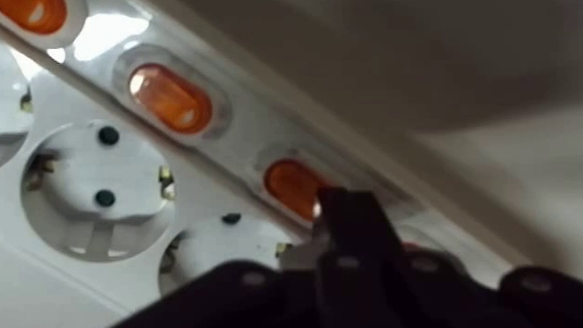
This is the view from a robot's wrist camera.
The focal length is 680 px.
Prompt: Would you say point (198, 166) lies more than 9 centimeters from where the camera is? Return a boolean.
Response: True

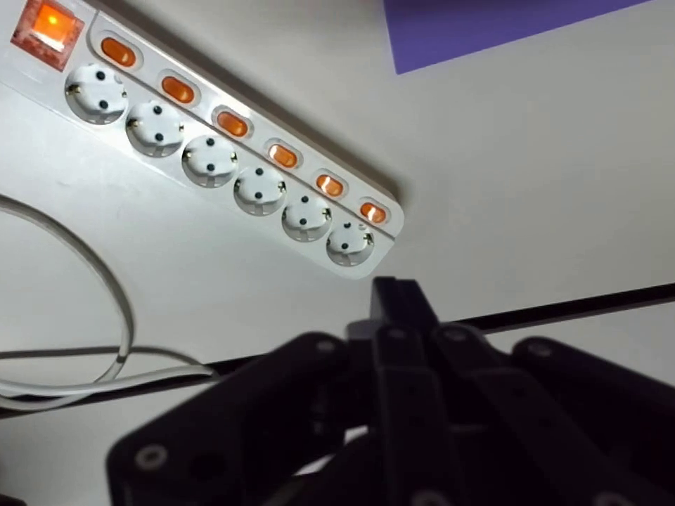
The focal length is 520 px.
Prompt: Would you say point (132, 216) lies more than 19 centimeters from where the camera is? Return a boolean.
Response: True

